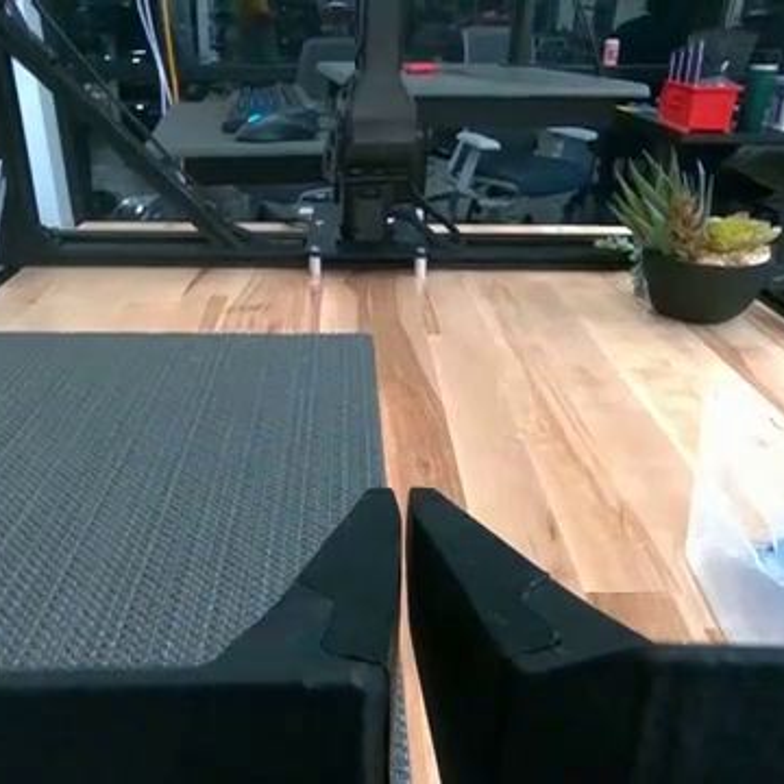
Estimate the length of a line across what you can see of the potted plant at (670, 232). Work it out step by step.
Real size ~ 14.9 cm
Opposite edges: (618, 191), (754, 299)
Apparent size = sqrt((754 - 618)**2 + (299 - 191)**2) = 174 px
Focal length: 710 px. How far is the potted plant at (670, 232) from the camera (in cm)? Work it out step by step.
Distance = focal length * real size / apparent size = 710 * 14.9 / 174 = 60.8 cm
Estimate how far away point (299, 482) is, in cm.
38.7
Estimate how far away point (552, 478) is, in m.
0.39
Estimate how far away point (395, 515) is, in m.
0.10
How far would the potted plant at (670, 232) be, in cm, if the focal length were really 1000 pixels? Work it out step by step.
Distance = focal length * real size / apparent size = 1000 * 14.9 / 174 = 85.6 cm
